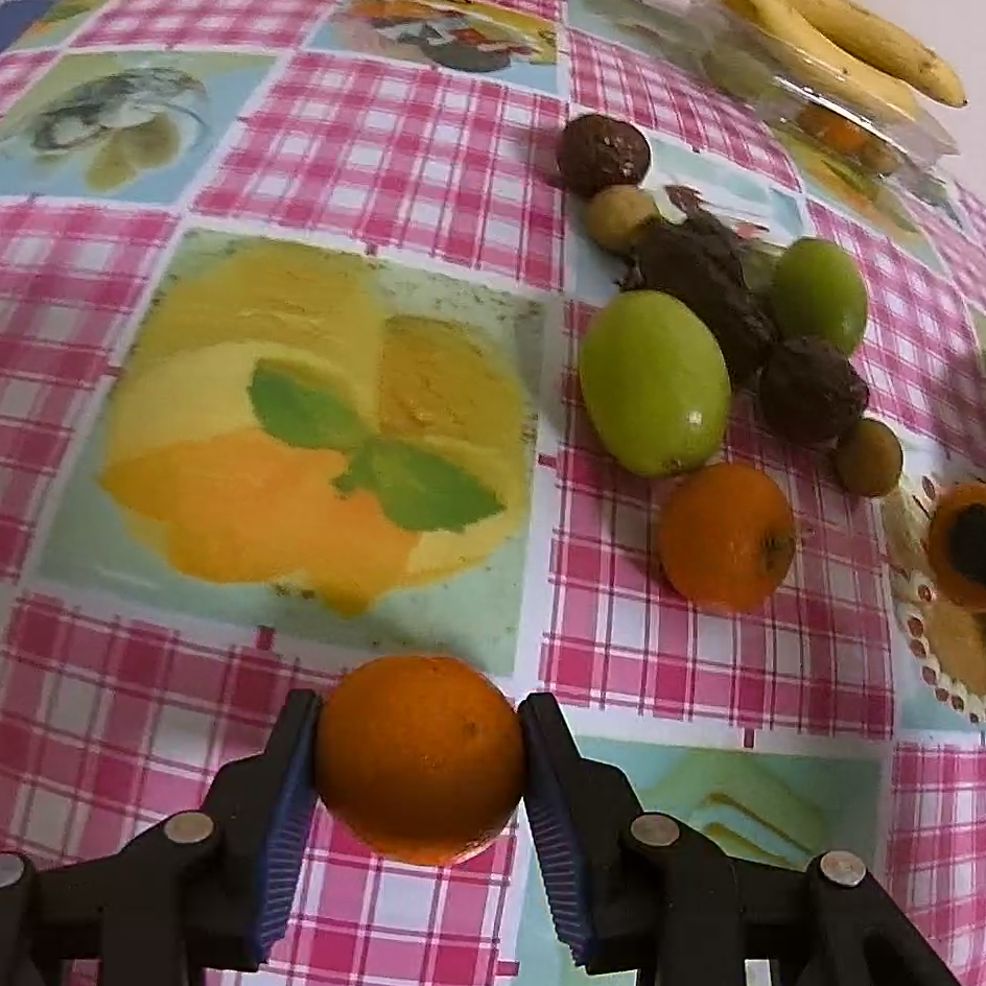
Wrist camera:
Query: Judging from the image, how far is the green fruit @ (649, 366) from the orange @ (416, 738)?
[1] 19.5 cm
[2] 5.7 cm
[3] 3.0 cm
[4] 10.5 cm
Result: [4] 10.5 cm
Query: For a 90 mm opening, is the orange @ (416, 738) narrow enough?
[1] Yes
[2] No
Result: [1] Yes
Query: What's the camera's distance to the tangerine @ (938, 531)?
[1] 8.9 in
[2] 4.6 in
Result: [2] 4.6 in
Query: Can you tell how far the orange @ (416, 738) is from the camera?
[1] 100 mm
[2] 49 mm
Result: [1] 100 mm
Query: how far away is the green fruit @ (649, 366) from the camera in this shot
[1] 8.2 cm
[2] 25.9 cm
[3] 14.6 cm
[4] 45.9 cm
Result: [3] 14.6 cm
